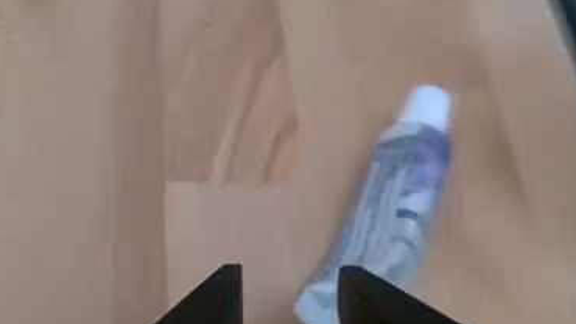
To grab the small toothpaste tube near (383,223), do I steer left or right? Answer: right
please estimate depth for the small toothpaste tube near (383,223)
Answer in cm. Answer: ~14.7 cm
